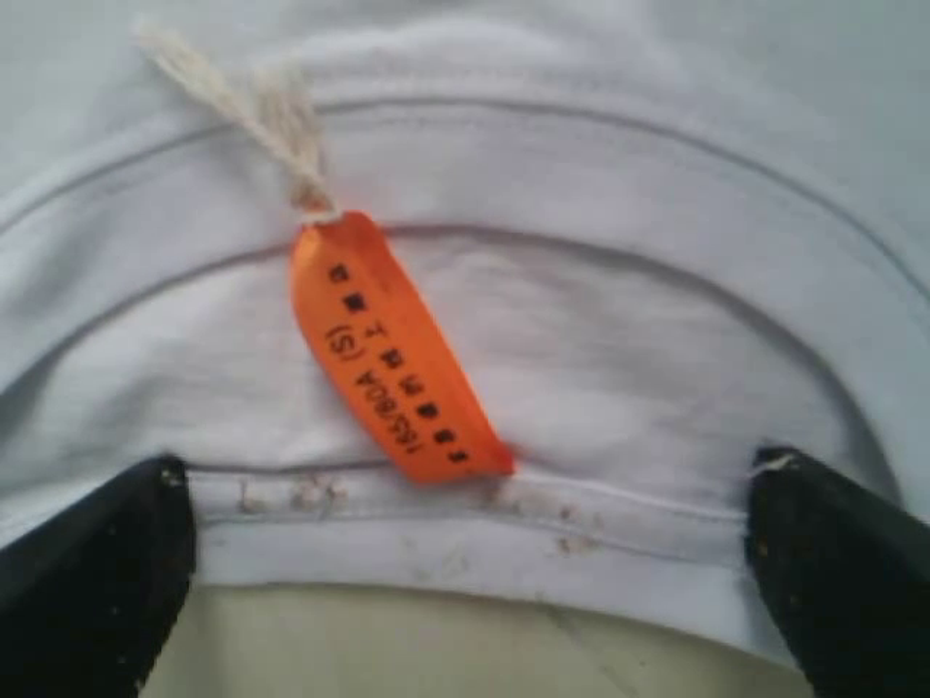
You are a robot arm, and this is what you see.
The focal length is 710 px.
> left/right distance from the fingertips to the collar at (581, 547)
1.9 centimetres right
